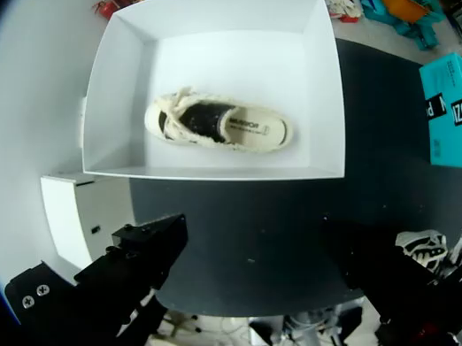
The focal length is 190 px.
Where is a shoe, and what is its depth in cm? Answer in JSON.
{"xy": [181, 117], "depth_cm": 27.7}
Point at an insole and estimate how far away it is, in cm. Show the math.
Position in the image: (257, 129)
Edges: (251, 147), (260, 111)
Apparent size = √((260 − 251)² + (147 − 111)²) = 37 px
Real size ≈ 6.2 cm
Depth = focal length × real size ÷ apparent size = 190 × 6.2 ÷ 37 = 31.8 cm
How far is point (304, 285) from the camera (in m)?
0.35
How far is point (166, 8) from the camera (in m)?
0.24
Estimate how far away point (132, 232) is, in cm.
7.1
